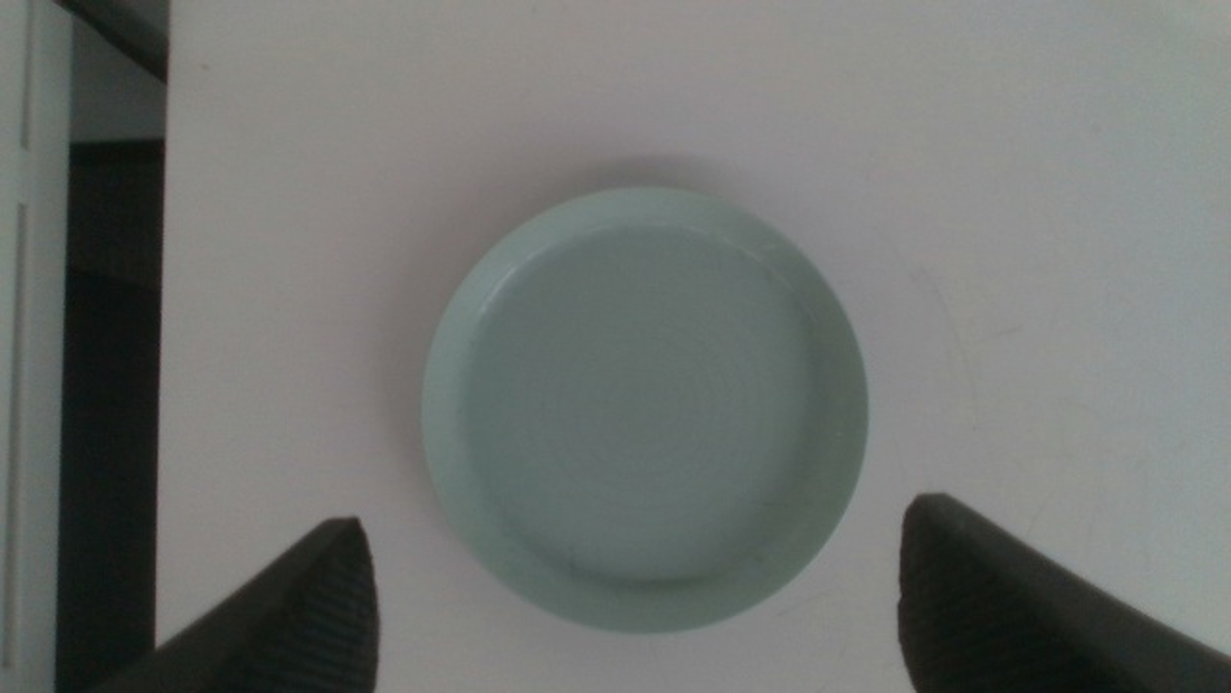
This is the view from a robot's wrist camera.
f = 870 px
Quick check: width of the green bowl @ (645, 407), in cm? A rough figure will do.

19

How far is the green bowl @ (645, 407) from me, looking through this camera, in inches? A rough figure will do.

15

